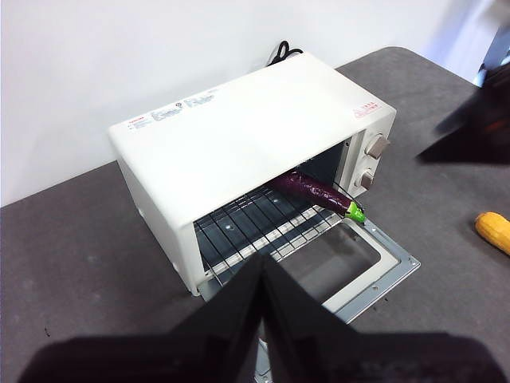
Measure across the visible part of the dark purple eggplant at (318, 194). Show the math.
Physical span: about 3.5 cm
Opposite edges: (315, 204), (322, 183)
Apparent span = sqrt((322 - 315)^2 + (204 - 183)^2) = 22 px
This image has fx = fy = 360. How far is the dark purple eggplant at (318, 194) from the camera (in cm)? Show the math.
Depth = focal length * physical span / apparent span = 360 * 3.5 / 22 = 57.3 cm
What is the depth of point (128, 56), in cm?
63.6
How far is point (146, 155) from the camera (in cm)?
46.4
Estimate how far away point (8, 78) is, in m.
0.549
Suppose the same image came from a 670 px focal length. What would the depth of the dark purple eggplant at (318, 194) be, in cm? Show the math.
Depth = focal length * physical span / apparent span = 670 * 3.5 / 22 = 106.6 cm
